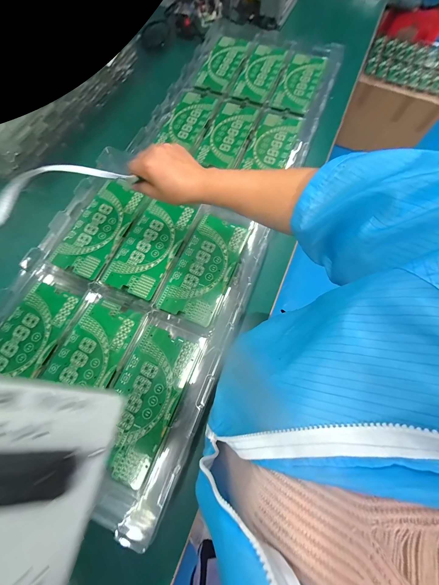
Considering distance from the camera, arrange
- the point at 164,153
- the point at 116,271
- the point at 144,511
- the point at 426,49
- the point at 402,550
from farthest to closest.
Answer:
the point at 426,49 → the point at 116,271 → the point at 144,511 → the point at 164,153 → the point at 402,550

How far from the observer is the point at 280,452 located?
0.168m

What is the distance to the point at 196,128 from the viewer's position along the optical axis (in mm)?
661

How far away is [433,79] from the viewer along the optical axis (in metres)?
1.184

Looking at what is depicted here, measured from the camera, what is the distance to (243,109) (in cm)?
66.9

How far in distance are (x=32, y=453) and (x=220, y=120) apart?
2.610 ft

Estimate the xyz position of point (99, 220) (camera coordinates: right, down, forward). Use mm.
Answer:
(-271, -164, 532)

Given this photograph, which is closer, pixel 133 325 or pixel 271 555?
pixel 271 555

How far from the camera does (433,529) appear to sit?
121 mm

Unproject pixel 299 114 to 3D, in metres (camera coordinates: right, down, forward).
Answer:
(0.230, -0.513, 0.677)

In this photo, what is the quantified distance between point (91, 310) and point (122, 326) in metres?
0.072

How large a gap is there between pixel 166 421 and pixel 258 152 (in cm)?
67.2

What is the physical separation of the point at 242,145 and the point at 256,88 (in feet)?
0.749

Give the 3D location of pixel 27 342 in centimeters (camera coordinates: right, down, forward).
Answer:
(-36.2, 9.5, 44.6)

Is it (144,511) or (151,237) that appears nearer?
(144,511)

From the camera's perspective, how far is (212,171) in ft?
1.103

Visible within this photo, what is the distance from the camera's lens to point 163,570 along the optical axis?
0.494 m

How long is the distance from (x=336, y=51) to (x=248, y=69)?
0.946ft

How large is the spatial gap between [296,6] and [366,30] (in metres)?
0.302

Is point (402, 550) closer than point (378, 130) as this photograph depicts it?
Yes

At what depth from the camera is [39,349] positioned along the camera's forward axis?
1.453 ft

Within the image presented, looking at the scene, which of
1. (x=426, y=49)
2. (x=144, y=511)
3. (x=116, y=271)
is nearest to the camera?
(x=144, y=511)

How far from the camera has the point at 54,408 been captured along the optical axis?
0.479 feet
